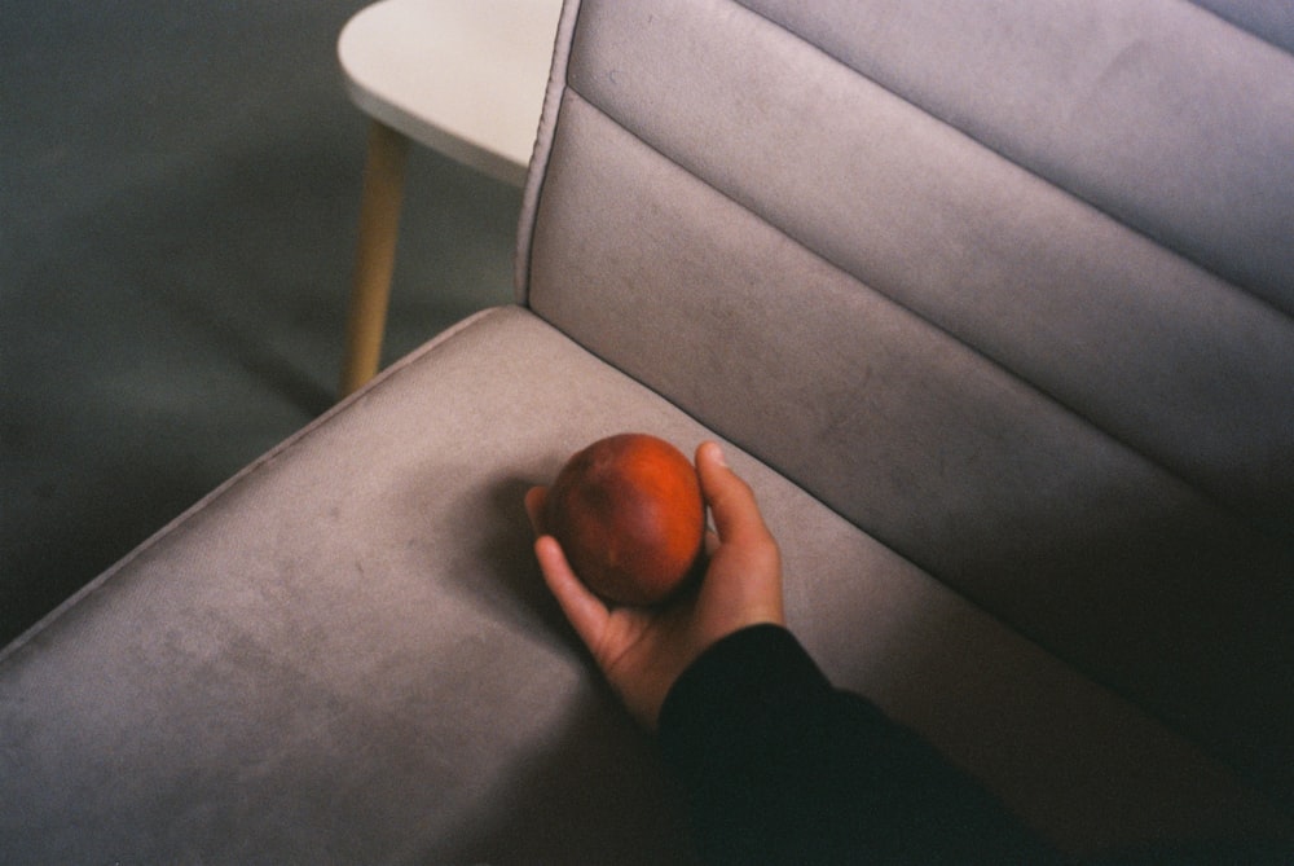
| the wooden table leg at pixel x=374, y=255 to the red apple at pixel x=628, y=517 dist (centimetres) | 40.6 |
| viewer distance to the wooden table leg at pixel x=374, y=255 (centimetres) | 89.5 |
| the red apple at pixel x=628, y=517 depth from viewpoint (centimetres) | 57.2 |
| range to the point at x=1020, y=193 (centimetres) | 57.5 |
